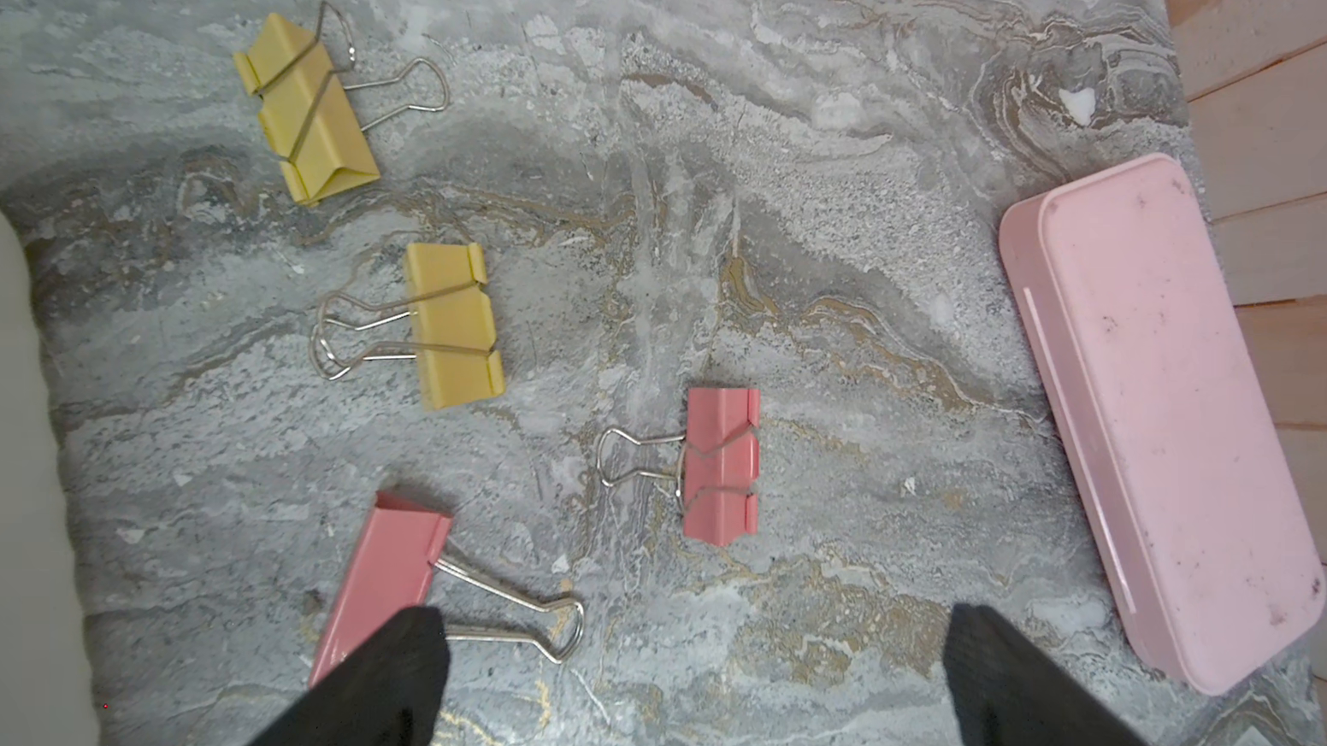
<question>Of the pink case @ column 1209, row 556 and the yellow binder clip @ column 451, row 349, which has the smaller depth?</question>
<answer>yellow binder clip</answer>
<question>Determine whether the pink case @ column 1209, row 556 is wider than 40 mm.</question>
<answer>Yes.</answer>
